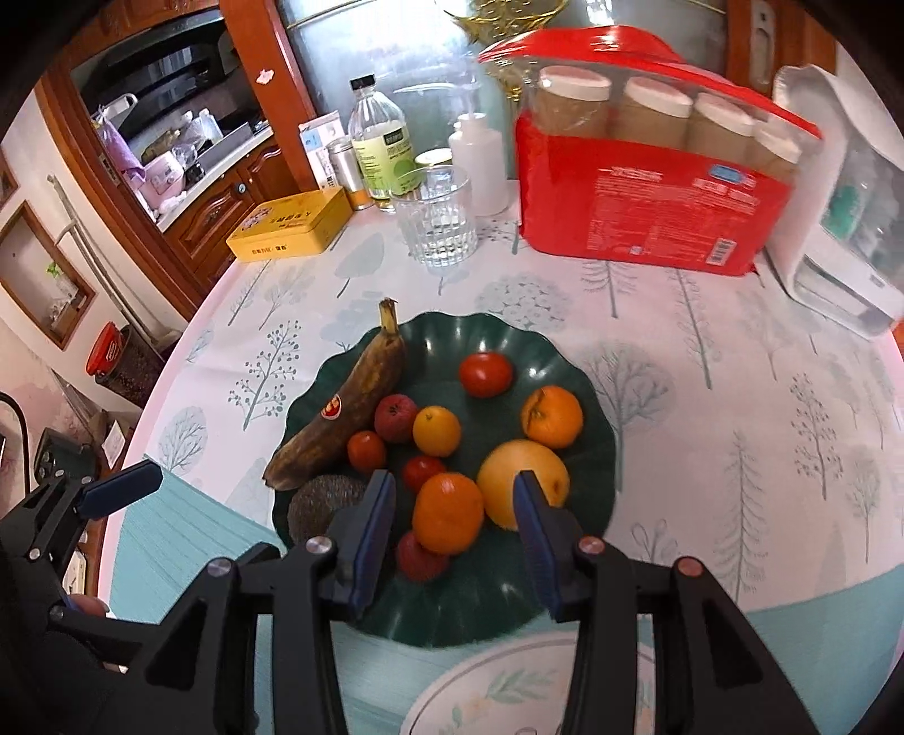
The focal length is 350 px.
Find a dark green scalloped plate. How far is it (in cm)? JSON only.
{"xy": [485, 598], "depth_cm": 18.0}
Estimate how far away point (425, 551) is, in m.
0.182
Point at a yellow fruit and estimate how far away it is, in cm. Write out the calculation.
Position in the image: (438, 429)
Edges: (432, 456), (442, 406)
Size in the image = √((442 − 432)² + (456 − 406)²) = 51 px
Real size ≈ 3.2 cm
Distance = focal length × real size / size in the image = 350 × 3.2 / 51 = 22.0 cm
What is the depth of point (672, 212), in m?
0.234
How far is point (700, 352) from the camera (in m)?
0.248
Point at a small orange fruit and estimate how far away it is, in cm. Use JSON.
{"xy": [447, 519], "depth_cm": 17.0}
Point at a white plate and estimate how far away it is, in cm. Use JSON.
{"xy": [538, 662], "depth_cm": 16.3}
